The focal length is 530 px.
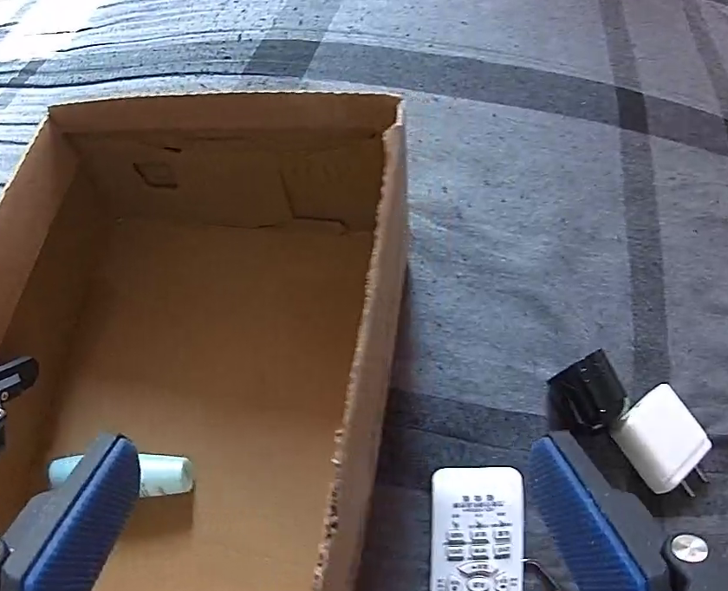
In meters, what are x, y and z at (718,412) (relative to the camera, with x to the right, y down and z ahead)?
(0.222, 0.073, 0.276)

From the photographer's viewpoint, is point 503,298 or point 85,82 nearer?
point 503,298

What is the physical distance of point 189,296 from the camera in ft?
1.074

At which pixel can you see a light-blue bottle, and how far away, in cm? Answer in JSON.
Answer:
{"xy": [166, 474], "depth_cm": 25.5}

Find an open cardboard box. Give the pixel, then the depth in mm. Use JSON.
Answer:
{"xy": [374, 314], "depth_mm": 210}

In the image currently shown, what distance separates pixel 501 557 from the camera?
0.238 meters

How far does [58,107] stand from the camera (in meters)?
0.264

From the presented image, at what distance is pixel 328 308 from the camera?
0.318 metres

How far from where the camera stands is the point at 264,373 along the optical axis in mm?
302

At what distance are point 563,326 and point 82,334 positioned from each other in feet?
1.009

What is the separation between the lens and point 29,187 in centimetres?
26.3

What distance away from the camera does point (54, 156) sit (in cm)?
27.9

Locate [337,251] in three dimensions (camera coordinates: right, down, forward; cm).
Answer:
(-1.6, -2.7, 33.4)

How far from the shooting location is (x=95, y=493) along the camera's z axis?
0.088 metres

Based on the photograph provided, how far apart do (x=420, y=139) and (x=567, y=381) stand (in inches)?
8.21

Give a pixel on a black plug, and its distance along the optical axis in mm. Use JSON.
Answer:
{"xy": [587, 387], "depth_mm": 262}

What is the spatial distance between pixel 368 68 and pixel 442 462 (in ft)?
1.041

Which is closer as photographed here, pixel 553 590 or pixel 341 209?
pixel 553 590

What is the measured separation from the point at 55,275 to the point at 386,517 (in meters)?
0.245

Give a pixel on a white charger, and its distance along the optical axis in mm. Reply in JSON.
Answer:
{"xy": [665, 439], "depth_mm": 256}

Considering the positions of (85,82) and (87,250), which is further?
(85,82)
